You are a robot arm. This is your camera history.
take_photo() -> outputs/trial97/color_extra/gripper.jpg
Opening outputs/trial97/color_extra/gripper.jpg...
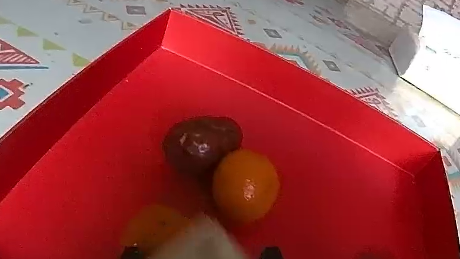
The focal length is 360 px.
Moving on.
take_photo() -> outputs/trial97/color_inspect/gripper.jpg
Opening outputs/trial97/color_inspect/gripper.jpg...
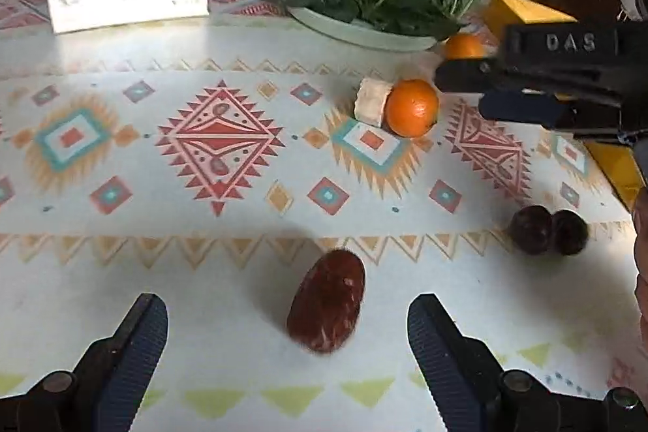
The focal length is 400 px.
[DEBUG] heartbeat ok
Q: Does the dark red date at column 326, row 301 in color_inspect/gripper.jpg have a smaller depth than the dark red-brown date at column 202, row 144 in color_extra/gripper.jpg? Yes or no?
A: yes
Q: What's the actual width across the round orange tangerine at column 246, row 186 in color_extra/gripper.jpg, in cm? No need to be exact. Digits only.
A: 3
